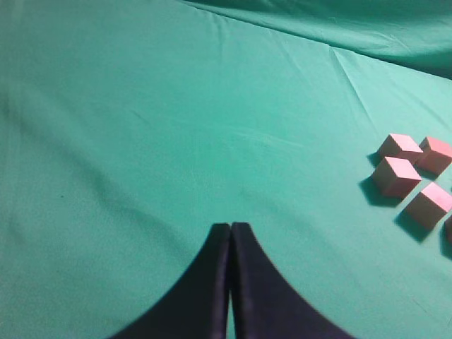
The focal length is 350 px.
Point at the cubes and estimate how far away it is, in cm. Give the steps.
Pixel: (395, 175)
Opposite edges: (381, 192), (409, 162)
Apparent span = √((409 − 381)² + (192 − 162)²) = 41 px
True span ≈ 4.1 cm
Distance from the camera = focal length × true span ÷ apparent span = 350 × 4.1 ÷ 41 = 35.0 cm
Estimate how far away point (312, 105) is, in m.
0.451
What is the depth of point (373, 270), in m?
0.275
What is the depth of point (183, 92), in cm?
40.2
